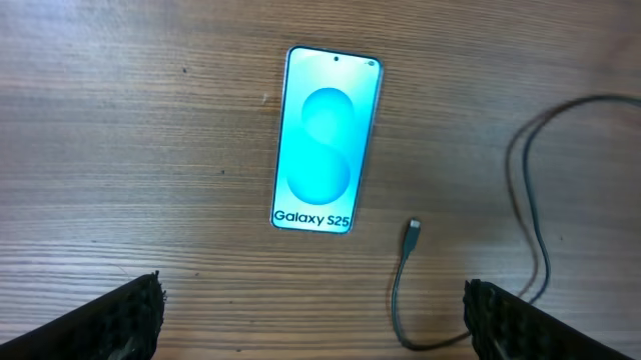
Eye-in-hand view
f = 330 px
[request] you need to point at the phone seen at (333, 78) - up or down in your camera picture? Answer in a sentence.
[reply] In this camera frame, the fingers aim at the phone seen at (333, 78) once they move up.
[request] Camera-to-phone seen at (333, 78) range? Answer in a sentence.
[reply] The phone seen at (333, 78) has a depth from the camera of 238 millimeters.
